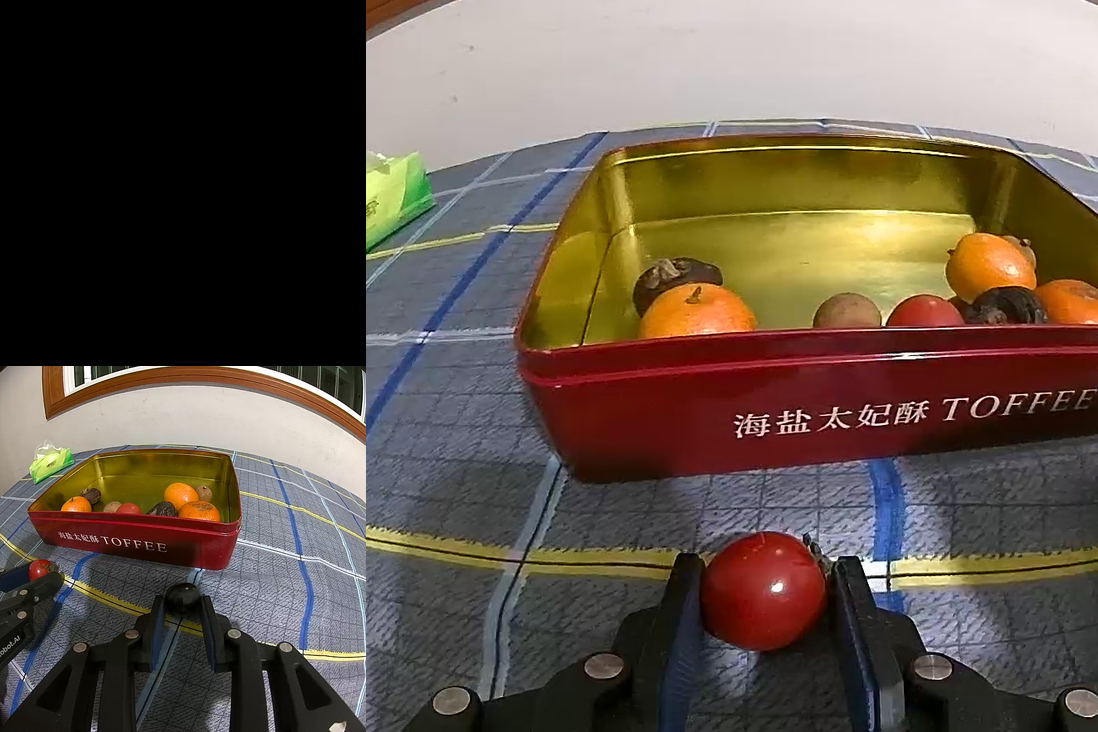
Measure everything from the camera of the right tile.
### Report the depth value at the red TOFFEE tin at pixel (846, 412). In centimeters, please. Roughly is fine. Reply in plain English.
Looks like 14 cm.

### Would you say pixel (505, 335) or the red tomato at pixel (764, 603) is farther from the camera? Reply in plain English.
The more distant is pixel (505, 335).

### Estimate depth: pixel (830, 24). In centimeters, please. Roughly is fine. Reply in plain English.
50 cm, roughly.

